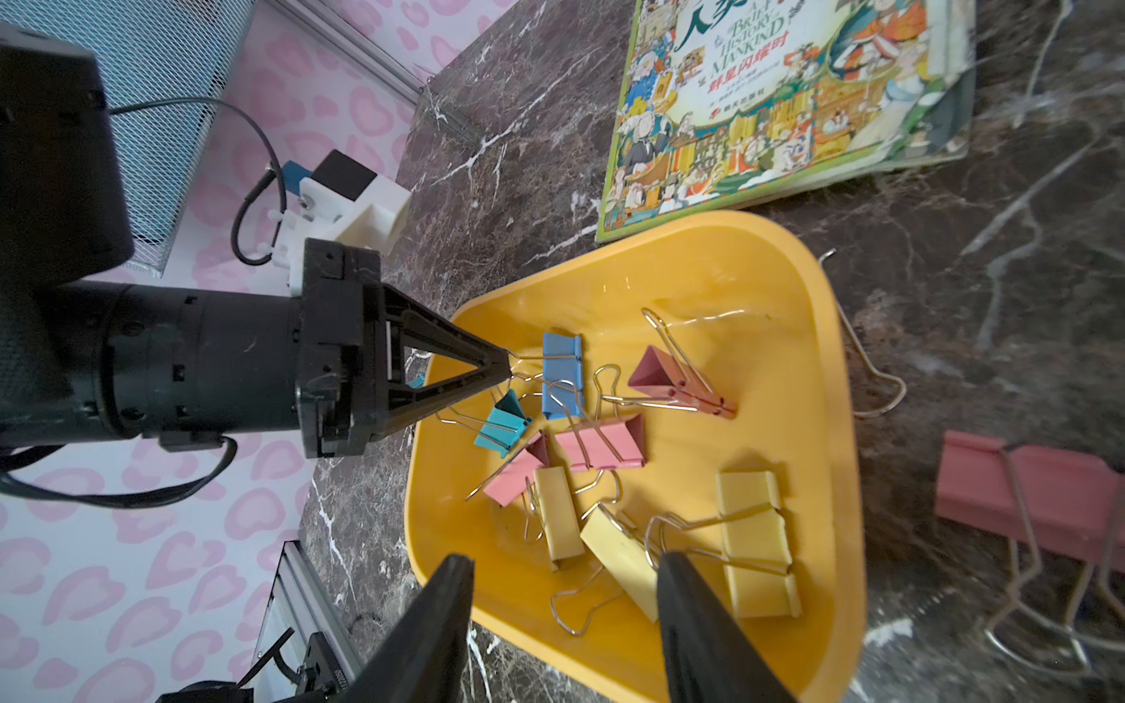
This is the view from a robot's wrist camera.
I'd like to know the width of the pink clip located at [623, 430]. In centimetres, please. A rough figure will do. Approximately 3cm.
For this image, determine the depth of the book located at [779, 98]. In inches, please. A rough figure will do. Depth: 8in.
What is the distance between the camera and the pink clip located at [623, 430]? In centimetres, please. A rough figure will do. The pink clip located at [623, 430] sits about 21cm away.
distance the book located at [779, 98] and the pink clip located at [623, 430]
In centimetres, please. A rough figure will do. approx 18cm
